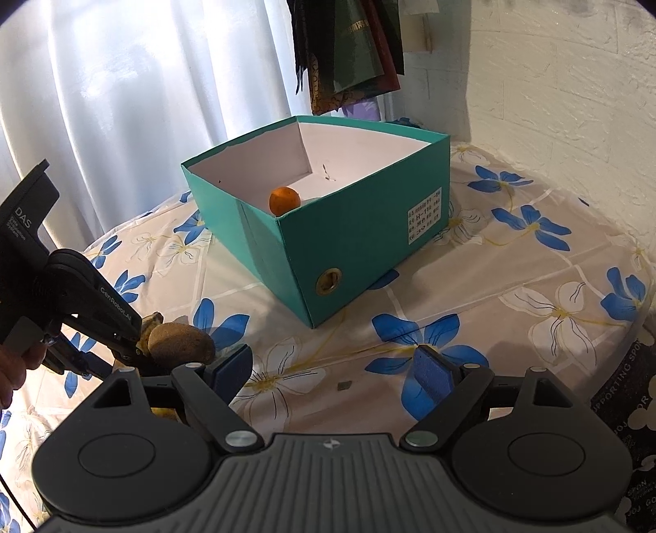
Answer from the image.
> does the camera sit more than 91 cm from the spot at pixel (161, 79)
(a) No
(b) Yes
a
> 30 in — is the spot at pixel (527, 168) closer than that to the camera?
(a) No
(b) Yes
b
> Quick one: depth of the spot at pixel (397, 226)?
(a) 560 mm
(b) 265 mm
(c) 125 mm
b
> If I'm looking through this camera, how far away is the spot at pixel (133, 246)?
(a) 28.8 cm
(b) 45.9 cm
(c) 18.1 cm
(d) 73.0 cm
b
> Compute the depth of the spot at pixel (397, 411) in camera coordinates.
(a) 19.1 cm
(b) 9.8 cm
a
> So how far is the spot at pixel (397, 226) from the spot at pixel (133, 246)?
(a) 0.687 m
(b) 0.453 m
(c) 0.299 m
b
